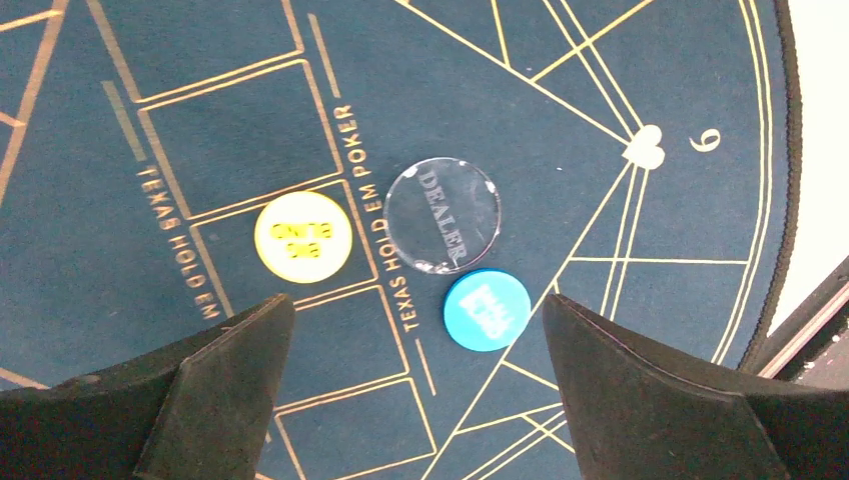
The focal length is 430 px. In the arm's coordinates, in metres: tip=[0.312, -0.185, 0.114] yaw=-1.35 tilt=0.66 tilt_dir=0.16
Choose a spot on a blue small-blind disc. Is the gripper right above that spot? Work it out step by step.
Blue small-blind disc: pixel (488, 300)
Where the gripper would land: (415, 241)
Error right in the picture ≈ 0.042 m
Error up in the picture ≈ -0.034 m
Picture right, in the arm's axes = (cos(yaw), sin(yaw)) = (cos(-1.35), sin(-1.35)) = (0.219, -0.976)
Picture up, in the arm's axes = (-sin(yaw), cos(yaw)) = (0.976, 0.219)
Move = error right · picture right + error up · picture up = 0.042 · (0.219, -0.976) + (-0.034) · (0.976, 0.219) = (-0.024, -0.048) m
Goal = tip + move = (0.312, -0.185) + (-0.024, -0.048) = (0.288, -0.233) m
Length of the move = √((-0.024)² + (-0.048)²) = 0.054 m
Lined up (within 0.02 m)? 0.054 ≥ 0.02, so no
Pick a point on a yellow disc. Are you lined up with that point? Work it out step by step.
Yellow disc: pixel (301, 232)
Where the gripper would land: (415, 241)
Error right in the picture ≈ -0.061 m
Error up in the picture ≈ 0.007 m
Picture right, in the arm's axes = (cos(yaw), sin(yaw)) = (cos(-1.35), sin(-1.35)) = (0.219, -0.976)
Picture up, in the arm's axes = (-sin(yaw), cos(yaw)) = (0.976, 0.219)
Move = error right · picture right + error up · picture up = -0.061 · (0.219, -0.976) + 0.007 · (0.976, 0.219) = (-0.007, 0.061) m
Goal = tip + move = (0.312, -0.185) + (-0.007, 0.061) = (0.305, -0.124) m
Length of the move = √((-0.007)² + 0.061²) = 0.061 m
Lined up (within 0.02 m)? 0.061 ≥ 0.02, so no
